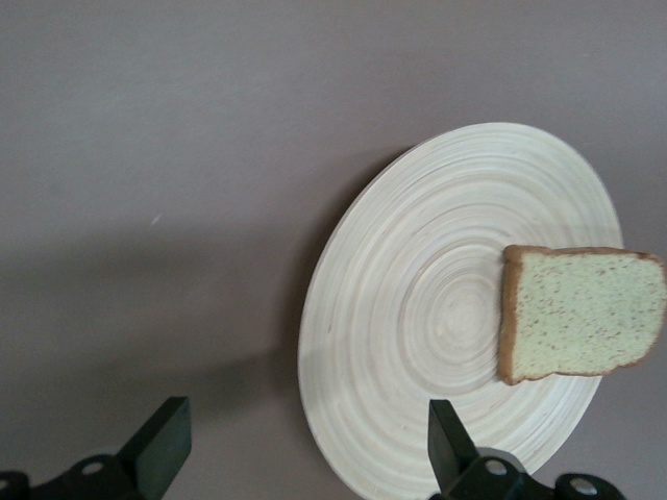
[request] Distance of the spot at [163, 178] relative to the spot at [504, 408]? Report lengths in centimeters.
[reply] Estimated: 33 centimeters.
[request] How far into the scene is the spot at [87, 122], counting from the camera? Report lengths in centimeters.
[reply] The depth is 21 centimeters.
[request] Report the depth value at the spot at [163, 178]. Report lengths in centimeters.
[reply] I'd estimate 23 centimeters.
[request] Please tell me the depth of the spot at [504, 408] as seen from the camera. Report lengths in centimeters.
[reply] Approximately 35 centimeters.
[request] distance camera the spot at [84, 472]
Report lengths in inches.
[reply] I'd estimate 4 inches.
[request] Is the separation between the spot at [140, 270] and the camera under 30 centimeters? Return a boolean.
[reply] true
